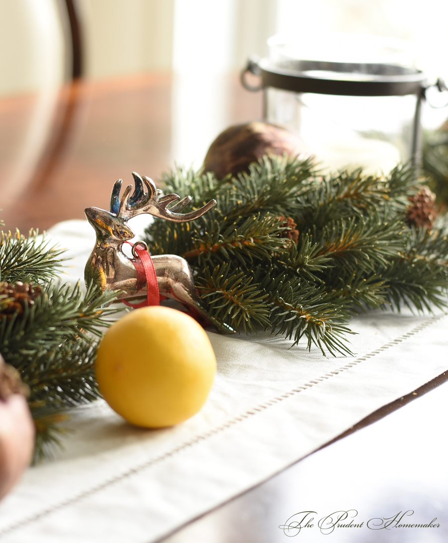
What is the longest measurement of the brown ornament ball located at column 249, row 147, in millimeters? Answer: 72 millimeters
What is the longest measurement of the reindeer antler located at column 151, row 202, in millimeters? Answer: 58 millimeters
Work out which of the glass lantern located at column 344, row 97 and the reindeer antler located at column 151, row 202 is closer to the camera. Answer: the reindeer antler
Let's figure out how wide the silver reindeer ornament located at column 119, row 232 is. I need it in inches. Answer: 3.5 inches
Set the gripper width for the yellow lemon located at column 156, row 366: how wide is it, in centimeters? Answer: 6.1 centimeters
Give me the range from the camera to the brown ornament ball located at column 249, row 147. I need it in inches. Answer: 26.9 inches
